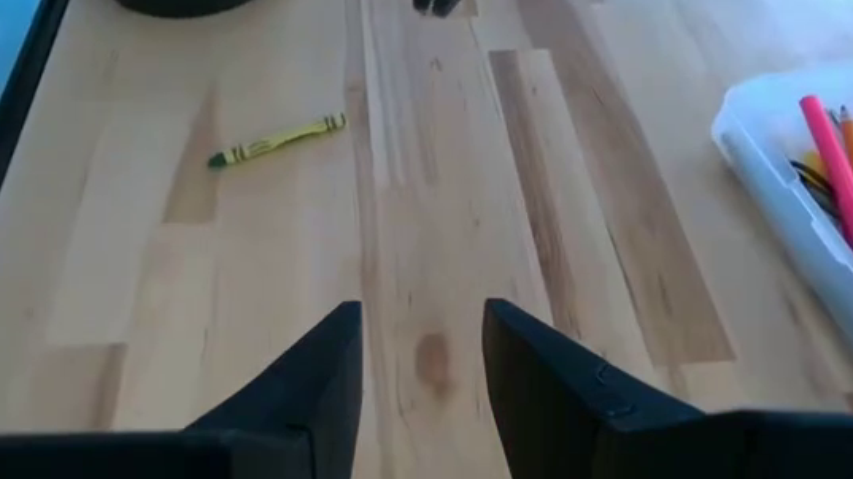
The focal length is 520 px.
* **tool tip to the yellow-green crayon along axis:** 24.1 centimeters
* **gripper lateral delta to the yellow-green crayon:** left 3.5 centimeters
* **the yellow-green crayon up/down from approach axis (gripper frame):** up 0.7 centimeters
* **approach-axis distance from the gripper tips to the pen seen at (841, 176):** 18.3 centimeters
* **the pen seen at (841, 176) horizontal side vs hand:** right
